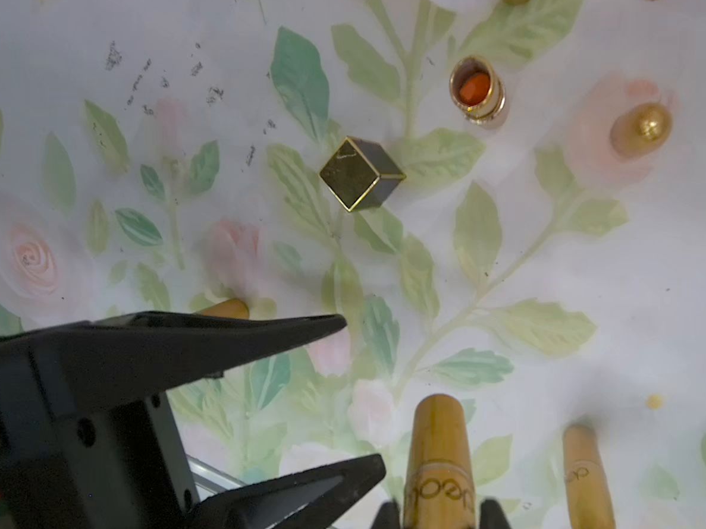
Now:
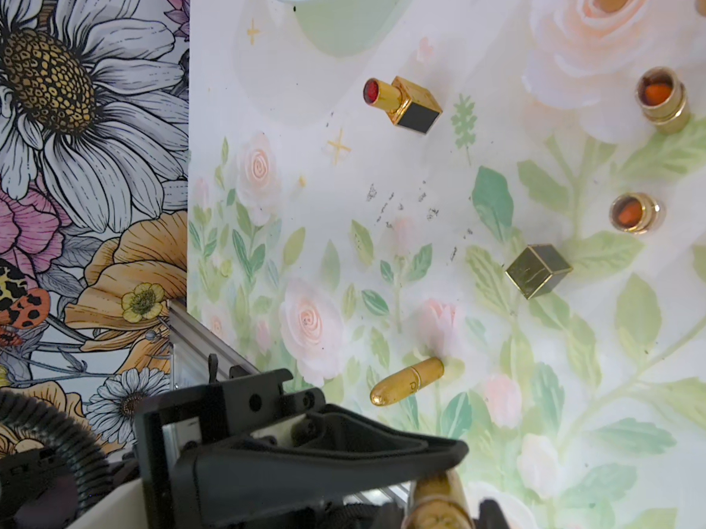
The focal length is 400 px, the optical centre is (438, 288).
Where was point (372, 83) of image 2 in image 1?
out of view
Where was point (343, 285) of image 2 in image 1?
[83, 203]
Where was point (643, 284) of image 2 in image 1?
[484, 195]
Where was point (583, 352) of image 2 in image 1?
[419, 279]
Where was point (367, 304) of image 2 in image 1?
[127, 230]
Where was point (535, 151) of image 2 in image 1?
[354, 11]
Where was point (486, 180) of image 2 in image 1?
[289, 50]
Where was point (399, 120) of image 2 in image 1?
out of view
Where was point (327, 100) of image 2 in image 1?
out of view
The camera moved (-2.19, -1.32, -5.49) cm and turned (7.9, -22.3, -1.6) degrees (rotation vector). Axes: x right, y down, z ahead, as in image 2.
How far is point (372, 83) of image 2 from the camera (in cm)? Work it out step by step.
Match in image 1: out of view, so can't triangulate
Depth ~ 26.7 cm
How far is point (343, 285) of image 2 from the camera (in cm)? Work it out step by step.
Match in image 1: (83, 203)
Lens distortion: small
Without the rotation = (83, 203) rotated by (-7.9, 22.3, 1.6) degrees = (303, 266)
Parallax in x = 303 - 343 = -40 px
Pixels from centre = 303 - 438 = -135 px
Depth = (focal length * move right - pixels from centre * move ahead) / parallax = (400 * (-2.19) - (-135) * (-5.49)) / (-40) = (-876 - 741.15) / (-40) = -1617.15 / (-40) = 40.4 cm
